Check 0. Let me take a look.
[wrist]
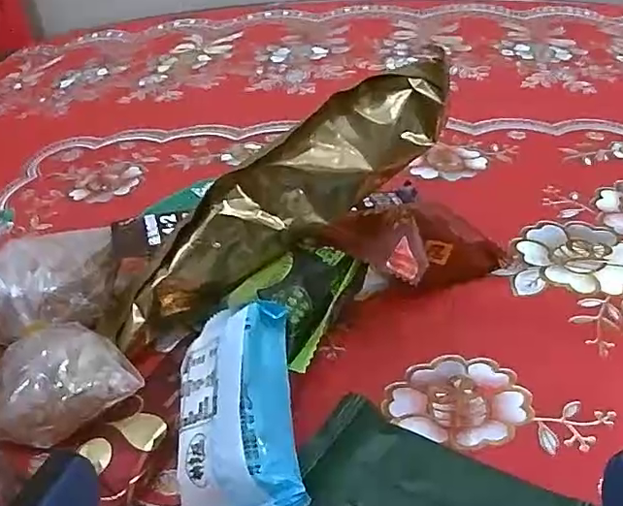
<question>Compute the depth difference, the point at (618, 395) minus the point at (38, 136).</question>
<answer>approximately -23.4 centimetres</answer>
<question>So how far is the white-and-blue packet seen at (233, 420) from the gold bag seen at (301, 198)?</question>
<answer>approximately 8.3 centimetres</answer>
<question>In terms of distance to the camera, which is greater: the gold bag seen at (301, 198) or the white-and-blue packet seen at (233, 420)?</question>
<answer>the gold bag</answer>
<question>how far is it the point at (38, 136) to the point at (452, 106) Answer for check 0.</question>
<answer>approximately 31.0 centimetres</answer>
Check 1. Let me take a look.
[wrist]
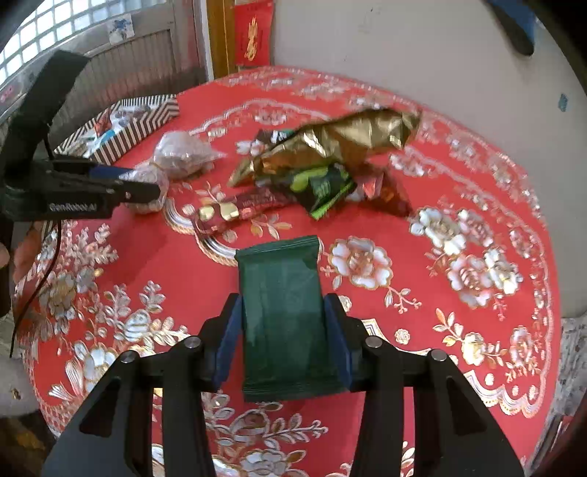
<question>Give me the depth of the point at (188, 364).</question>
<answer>approximately 6.2 centimetres</answer>
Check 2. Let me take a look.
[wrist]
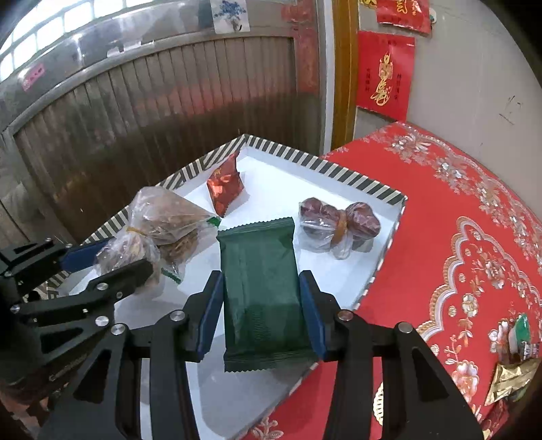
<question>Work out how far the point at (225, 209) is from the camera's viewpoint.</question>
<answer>approximately 21.7 centimetres</answer>
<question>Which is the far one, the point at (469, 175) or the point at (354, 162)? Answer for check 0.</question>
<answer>the point at (469, 175)</answer>
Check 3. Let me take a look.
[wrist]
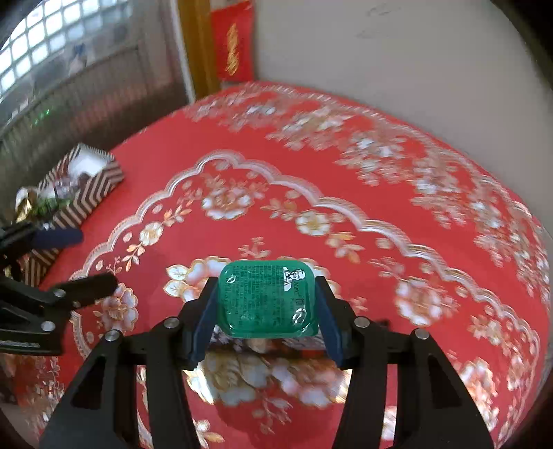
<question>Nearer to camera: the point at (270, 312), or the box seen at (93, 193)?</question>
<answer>the point at (270, 312)</answer>
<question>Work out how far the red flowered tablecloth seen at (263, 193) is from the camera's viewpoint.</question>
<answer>approximately 21.1 centimetres</answer>
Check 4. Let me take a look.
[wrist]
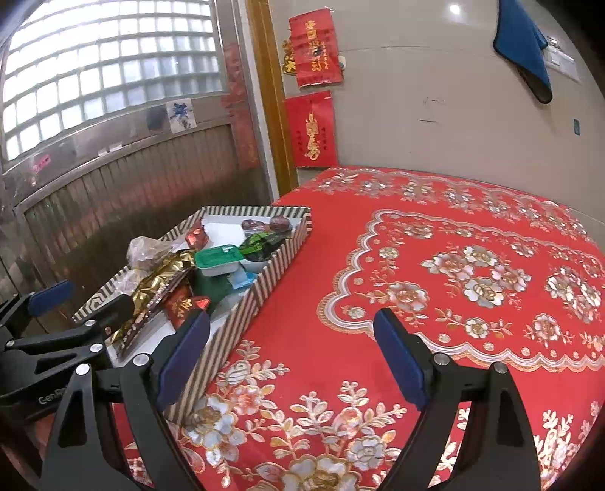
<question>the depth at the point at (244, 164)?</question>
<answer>approximately 69.6 centimetres</answer>
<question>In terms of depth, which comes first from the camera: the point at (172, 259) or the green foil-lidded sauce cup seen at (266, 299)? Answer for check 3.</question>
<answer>the green foil-lidded sauce cup seen at (266, 299)</answer>
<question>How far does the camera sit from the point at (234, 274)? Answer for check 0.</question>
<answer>approximately 22.3 centimetres</answer>
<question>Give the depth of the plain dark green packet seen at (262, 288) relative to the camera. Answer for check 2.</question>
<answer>approximately 11.6 centimetres</answer>
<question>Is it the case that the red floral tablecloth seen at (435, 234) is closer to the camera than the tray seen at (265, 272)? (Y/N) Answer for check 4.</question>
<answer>N</answer>
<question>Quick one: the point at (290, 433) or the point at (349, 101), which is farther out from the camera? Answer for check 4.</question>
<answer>the point at (349, 101)</answer>
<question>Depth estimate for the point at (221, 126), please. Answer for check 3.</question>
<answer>approximately 30.9 centimetres</answer>
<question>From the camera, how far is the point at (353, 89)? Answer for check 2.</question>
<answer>approximately 48.5 centimetres</answer>
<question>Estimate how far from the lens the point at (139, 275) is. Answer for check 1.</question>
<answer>approximately 15.3 centimetres</answer>
